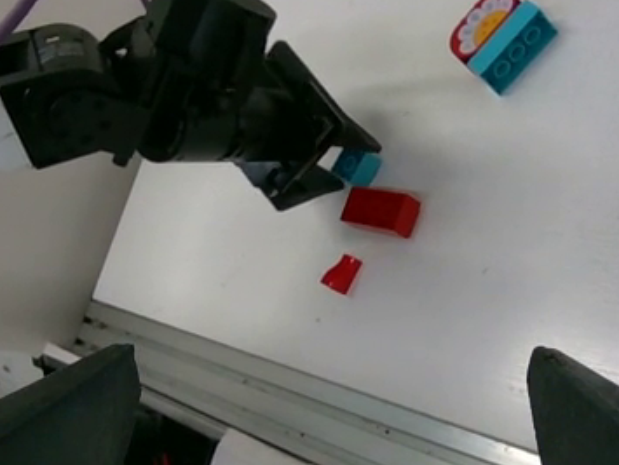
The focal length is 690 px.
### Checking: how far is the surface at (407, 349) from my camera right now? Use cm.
50.9

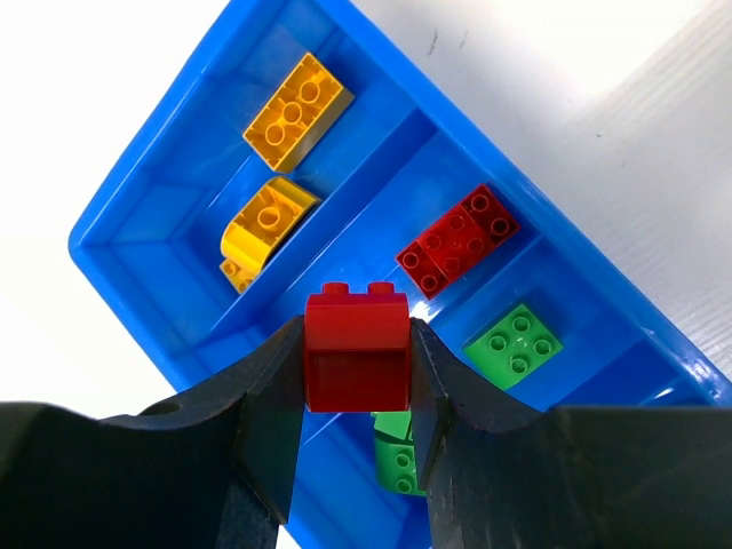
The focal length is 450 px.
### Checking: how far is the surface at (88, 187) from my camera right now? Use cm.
34.7

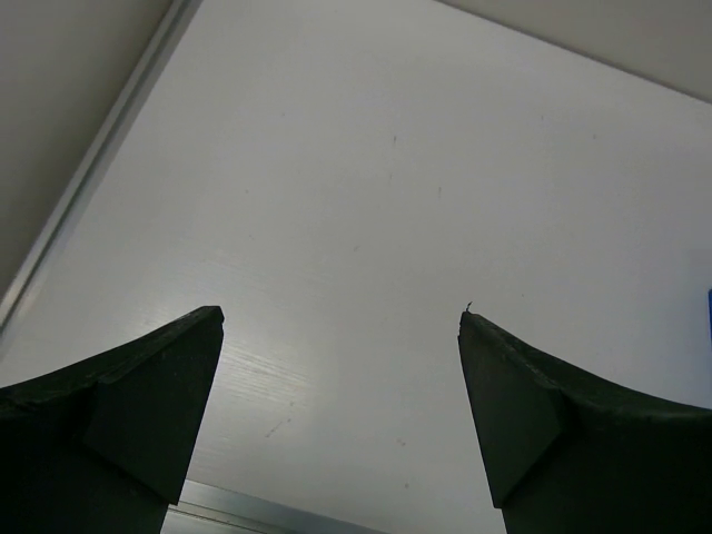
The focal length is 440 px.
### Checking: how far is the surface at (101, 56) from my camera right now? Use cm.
52.1

